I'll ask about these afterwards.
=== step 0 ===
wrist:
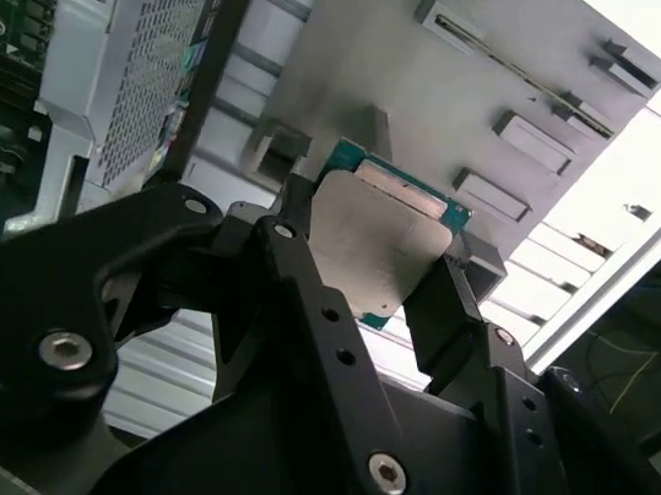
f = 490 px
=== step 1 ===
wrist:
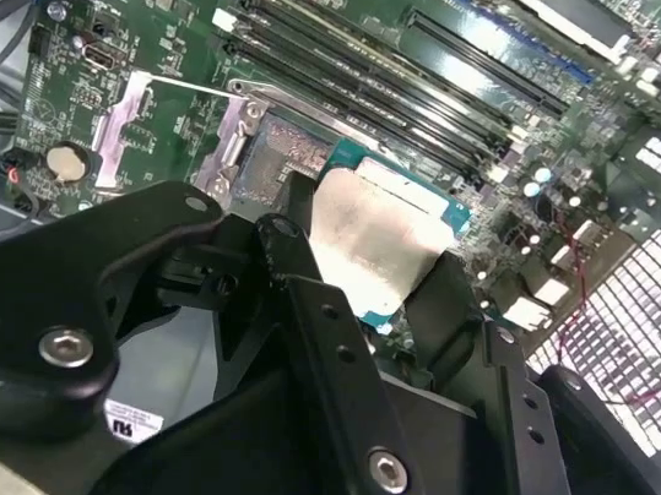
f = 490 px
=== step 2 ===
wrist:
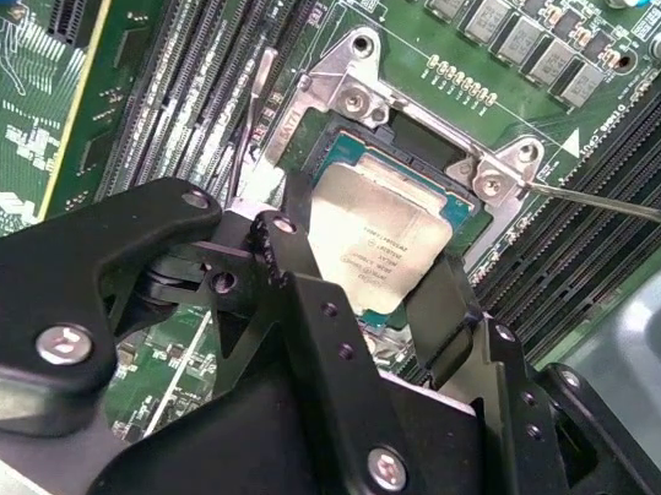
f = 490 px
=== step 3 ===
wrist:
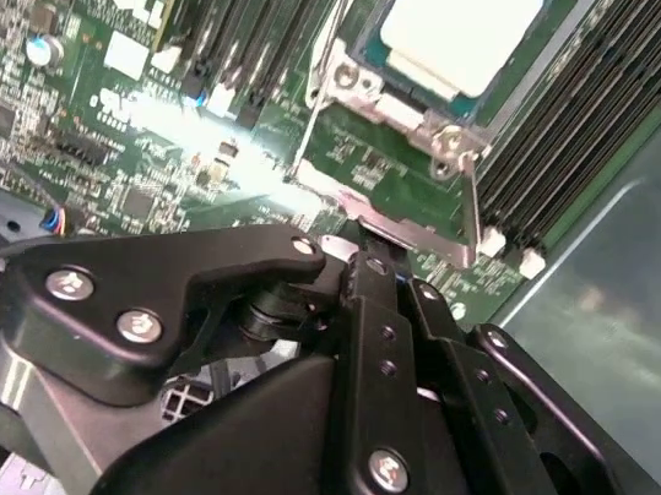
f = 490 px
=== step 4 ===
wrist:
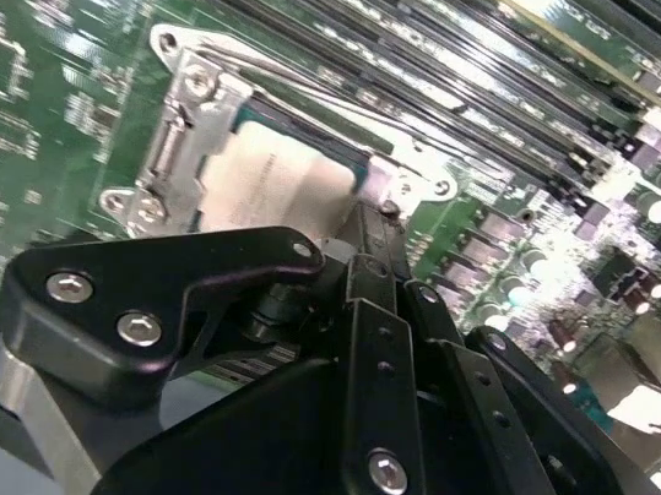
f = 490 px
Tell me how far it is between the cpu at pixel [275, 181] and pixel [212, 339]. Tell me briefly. 6.5 cm
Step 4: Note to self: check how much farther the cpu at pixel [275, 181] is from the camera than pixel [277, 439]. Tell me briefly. By about 8.5 cm.
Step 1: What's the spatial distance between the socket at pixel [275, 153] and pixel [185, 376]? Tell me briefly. Straight line: 12.3 cm.
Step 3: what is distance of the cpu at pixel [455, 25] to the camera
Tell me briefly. About 16.4 cm from the camera.
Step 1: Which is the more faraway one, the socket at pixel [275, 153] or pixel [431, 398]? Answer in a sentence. I'd go with the socket at pixel [275, 153].
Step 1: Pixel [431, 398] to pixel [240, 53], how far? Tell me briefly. Approximately 19.4 cm.
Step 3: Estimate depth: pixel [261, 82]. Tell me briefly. Roughly 17.8 cm.
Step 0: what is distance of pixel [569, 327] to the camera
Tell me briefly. Roughly 42.2 cm.
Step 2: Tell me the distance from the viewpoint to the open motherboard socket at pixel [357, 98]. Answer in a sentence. It's about 13.0 cm away.
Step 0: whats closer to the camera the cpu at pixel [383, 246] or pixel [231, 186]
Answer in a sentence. The cpu at pixel [383, 246] is nearer.
